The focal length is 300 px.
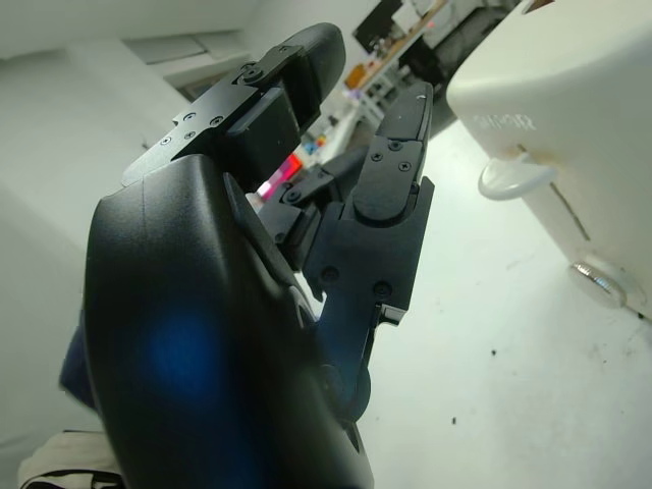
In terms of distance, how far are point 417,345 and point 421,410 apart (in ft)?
0.20

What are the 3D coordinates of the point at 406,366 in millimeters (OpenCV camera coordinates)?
(86, 125, 293)

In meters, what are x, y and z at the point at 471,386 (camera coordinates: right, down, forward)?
(0.118, 0.116, 0.233)

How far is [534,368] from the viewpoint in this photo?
20.8 cm

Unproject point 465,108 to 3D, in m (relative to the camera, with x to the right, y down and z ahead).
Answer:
(0.074, -0.064, 0.151)

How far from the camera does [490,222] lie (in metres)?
0.34

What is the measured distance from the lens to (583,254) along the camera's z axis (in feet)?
0.55

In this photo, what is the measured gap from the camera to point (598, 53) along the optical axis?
0.277 feet

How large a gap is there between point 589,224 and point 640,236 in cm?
2.2

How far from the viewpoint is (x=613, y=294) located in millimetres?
152

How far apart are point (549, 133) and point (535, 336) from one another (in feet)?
0.56

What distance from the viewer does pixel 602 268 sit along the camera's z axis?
154 mm

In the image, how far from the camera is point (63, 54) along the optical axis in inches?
92.67

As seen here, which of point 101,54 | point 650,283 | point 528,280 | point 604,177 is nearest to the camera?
point 604,177

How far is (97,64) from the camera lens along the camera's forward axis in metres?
2.50

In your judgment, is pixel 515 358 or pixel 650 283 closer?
pixel 650 283

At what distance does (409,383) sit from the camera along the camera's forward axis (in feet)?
0.91

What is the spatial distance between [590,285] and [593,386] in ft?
0.22

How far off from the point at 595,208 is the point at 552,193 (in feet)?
0.07

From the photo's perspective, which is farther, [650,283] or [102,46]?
[102,46]

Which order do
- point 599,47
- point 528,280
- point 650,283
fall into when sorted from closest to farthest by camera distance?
point 599,47 → point 650,283 → point 528,280

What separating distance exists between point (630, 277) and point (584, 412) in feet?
0.28

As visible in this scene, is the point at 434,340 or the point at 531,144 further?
the point at 434,340
